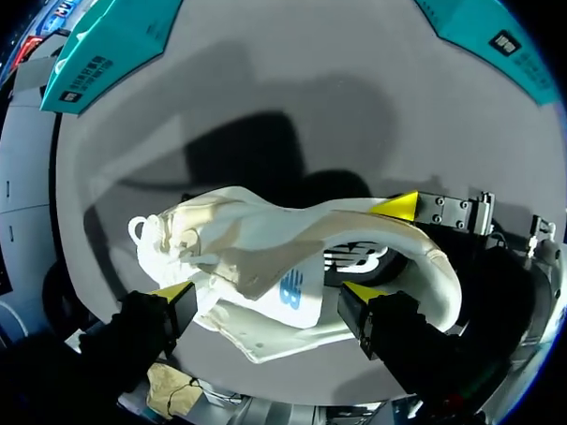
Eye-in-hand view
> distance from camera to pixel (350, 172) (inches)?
Somewhere near 7.0 in.
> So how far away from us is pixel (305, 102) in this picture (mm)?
175 mm or so.
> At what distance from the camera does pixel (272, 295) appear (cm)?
Looks like 10.6 cm.
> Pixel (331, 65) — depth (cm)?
Roughly 16.2 cm from the viewpoint.
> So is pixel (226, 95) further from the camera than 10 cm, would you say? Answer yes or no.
Yes
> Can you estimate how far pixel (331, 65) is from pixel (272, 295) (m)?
Just about 0.218 m.
